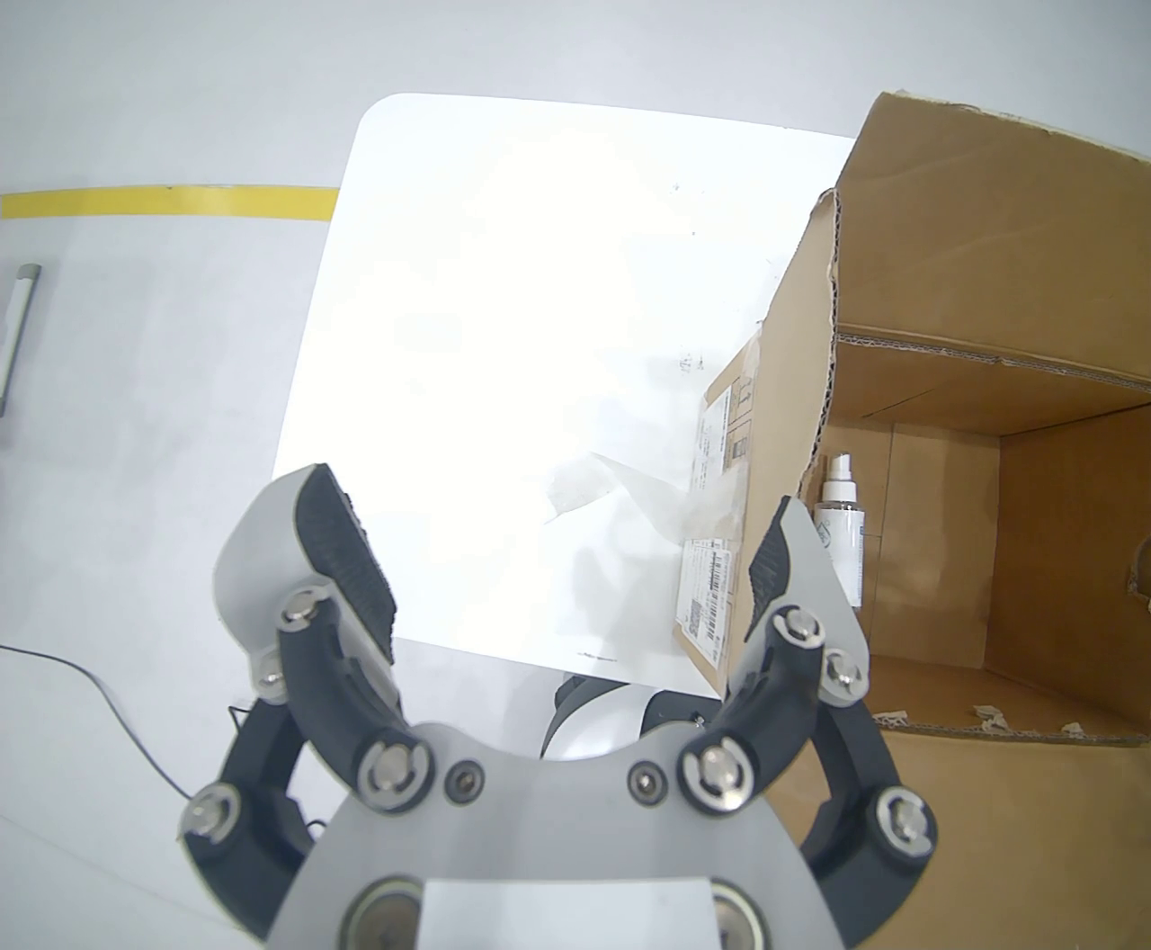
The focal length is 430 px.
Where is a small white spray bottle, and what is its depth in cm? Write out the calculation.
Pixel: (842, 524)
Opposite edges: (827, 468), (861, 605)
Span in the image = sqrt((861 - 827)^2 + (605 - 468)^2) = 141 px
Actual span: about 12.2 cm
Distance = focal length * actual span / span in the image = 430 * 12.2 / 141 = 37.2 cm
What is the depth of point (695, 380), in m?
0.42
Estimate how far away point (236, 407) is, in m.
1.10
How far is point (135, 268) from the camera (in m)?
1.15
